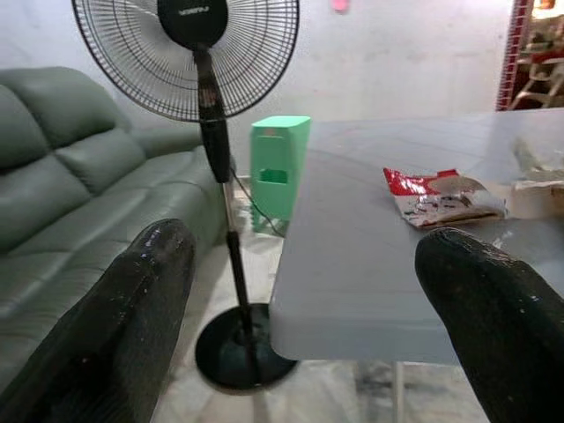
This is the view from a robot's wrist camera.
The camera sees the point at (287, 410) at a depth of 38.9 inches.
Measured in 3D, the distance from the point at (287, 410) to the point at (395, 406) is 13.8 inches.
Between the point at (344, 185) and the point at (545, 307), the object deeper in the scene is the point at (344, 185).
